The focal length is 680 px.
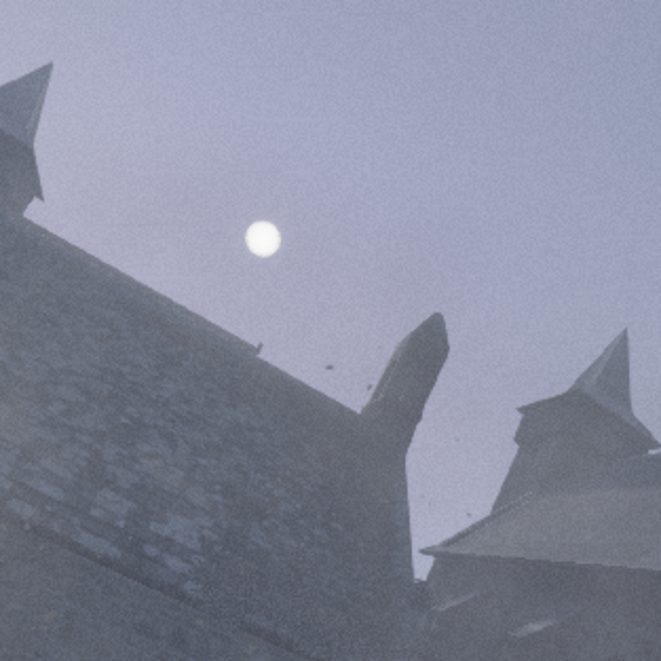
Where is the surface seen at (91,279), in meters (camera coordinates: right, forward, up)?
(-6.11, 18.40, 1.12)

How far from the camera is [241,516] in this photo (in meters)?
13.3

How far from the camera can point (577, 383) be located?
95.2 ft

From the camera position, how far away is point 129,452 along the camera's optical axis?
13.2m

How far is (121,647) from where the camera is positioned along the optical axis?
418 inches

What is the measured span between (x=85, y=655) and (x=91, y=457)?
362 cm

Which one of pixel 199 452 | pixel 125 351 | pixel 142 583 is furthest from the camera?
pixel 125 351

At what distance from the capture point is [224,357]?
18462 mm

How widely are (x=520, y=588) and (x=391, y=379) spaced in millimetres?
6932

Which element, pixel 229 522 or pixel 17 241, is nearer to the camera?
pixel 229 522

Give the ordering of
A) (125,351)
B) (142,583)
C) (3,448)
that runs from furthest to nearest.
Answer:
1. (125,351)
2. (3,448)
3. (142,583)

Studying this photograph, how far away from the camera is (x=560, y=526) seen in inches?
761

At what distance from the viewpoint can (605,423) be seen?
26075 mm

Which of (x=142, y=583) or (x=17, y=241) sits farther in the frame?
(x=17, y=241)

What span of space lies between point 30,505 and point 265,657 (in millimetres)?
4660

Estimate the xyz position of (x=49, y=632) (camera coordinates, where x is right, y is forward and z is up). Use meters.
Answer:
(-4.48, 10.42, -4.86)

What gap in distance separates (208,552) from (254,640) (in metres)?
1.83

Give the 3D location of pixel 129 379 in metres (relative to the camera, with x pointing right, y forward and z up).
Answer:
(-4.40, 15.31, -1.20)

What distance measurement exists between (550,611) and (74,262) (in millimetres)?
15170

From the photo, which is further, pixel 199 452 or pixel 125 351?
pixel 125 351

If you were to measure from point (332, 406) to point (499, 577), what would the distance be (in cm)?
709

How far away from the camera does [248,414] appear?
16541 mm

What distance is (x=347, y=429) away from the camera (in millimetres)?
18514
